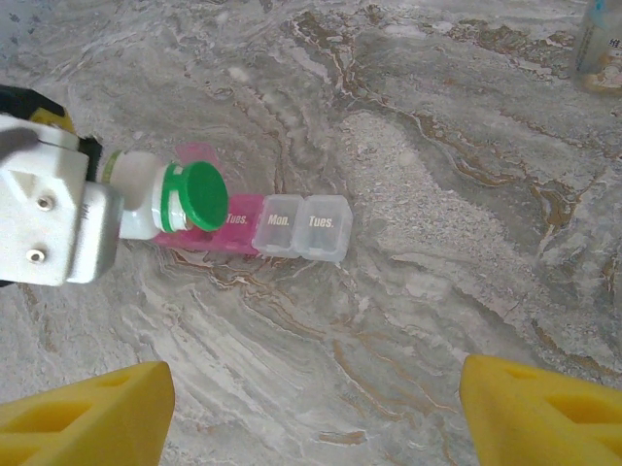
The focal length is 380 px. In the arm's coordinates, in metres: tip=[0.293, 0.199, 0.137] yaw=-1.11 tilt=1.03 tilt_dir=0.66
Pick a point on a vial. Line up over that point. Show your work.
Vial: pixel (598, 49)
Spot straight below the gripper: (388, 421)
Offset right in the picture ≈ 0.148 m
Offset up in the picture ≈ 0.183 m
Picture right, in the arm's axes = (cos(yaw), sin(yaw)) = (cos(-1.11), sin(-1.11)) = (0.445, -0.896)
Picture up, in the arm's axes = (-sin(yaw), cos(yaw)) = (0.896, 0.445)
Move = offset right × picture right + offset up × picture up = 0.148 × (0.445, -0.896) + 0.183 × (0.896, 0.445) = (0.230, -0.051) m
Target = tip + move = (0.293, 0.199) + (0.230, -0.051) = (0.523, 0.148) m
Length of the move = √(0.230² + (-0.051)²) = 0.236 m
Lined up to begin with (within 0.02 m)? 0.236 ≥ 0.02, so no
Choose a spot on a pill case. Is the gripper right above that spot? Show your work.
Pill case: pixel (292, 228)
Spot straight below the gripper: (388, 421)
Offset right in the picture ≈ -0.043 m
Offset up in the picture ≈ 0.107 m
Picture right, in the arm's axes = (cos(yaw), sin(yaw)) = (cos(-1.11), sin(-1.11)) = (0.445, -0.896)
Picture up, in the arm's axes = (-sin(yaw), cos(yaw)) = (0.896, 0.445)
Move = offset right × picture right + offset up × picture up = -0.043 × (0.445, -0.896) + 0.107 × (0.896, 0.445) = (0.077, 0.086) m
Target = tip + move = (0.293, 0.199) + (0.077, 0.086) = (0.370, 0.285) m
Length of the move = √(0.077² + 0.086²) = 0.115 m
Lined up (within 0.02 m)? 0.115 ≥ 0.02, so no
